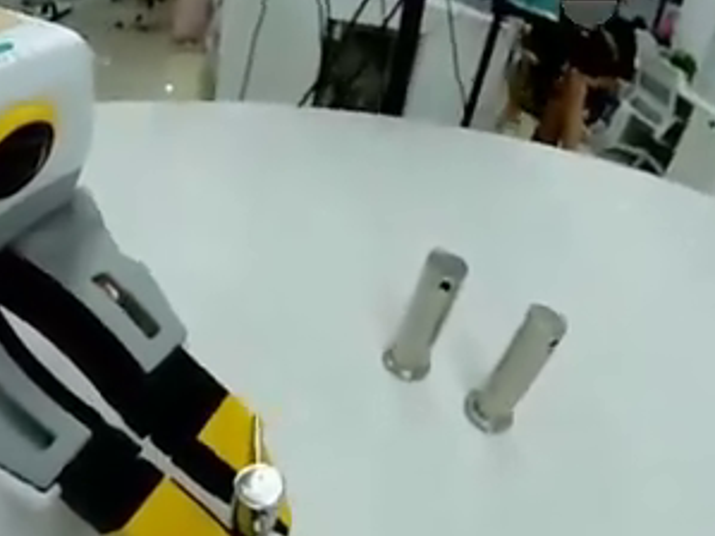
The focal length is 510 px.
Prompt: What is the direct line distance between the surface at (84, 262) and the surface at (546, 441)?
Response: Around 22.3 cm.

Prompt: Next, the distance between the surface at (410, 453) and the surface at (357, 360).
Response: Around 5.7 cm.

Prompt: Could you figure out which of the surface at (622, 273) and the surface at (49, 190) is farther away?
Response: The surface at (622, 273).

